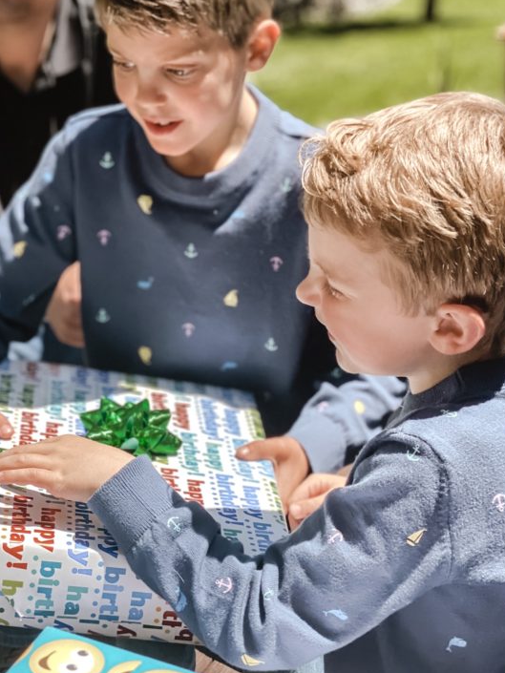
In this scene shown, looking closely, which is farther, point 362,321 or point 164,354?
point 164,354

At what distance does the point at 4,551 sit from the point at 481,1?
371 inches

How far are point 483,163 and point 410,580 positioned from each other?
423 mm

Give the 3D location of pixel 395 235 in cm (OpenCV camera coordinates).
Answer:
(15, -10, 112)

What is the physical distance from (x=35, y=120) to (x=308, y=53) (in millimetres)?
6507

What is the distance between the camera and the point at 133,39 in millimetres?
1485

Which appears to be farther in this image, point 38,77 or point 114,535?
point 38,77

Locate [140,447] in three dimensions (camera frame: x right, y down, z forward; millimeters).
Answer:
(-137, 136, 1367)

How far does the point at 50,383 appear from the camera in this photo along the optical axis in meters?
1.59

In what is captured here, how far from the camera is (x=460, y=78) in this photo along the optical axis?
25.0ft

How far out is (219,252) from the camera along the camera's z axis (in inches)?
66.6

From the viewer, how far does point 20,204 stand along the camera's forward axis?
69.6 inches

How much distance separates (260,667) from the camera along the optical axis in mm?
1129

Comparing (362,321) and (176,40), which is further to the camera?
(176,40)

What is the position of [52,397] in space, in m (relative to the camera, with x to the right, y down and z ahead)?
(-0.28, 0.08, 1.53)

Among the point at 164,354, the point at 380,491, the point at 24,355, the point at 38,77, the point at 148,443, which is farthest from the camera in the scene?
the point at 38,77

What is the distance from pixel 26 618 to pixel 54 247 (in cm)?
73

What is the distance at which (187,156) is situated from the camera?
1711 mm

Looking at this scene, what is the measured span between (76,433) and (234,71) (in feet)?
1.91

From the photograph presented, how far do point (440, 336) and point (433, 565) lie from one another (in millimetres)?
232

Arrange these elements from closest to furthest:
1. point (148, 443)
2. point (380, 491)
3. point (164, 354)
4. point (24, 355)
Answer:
1. point (380, 491)
2. point (148, 443)
3. point (164, 354)
4. point (24, 355)

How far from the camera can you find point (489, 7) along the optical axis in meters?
9.47

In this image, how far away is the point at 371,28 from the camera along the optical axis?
9.45m
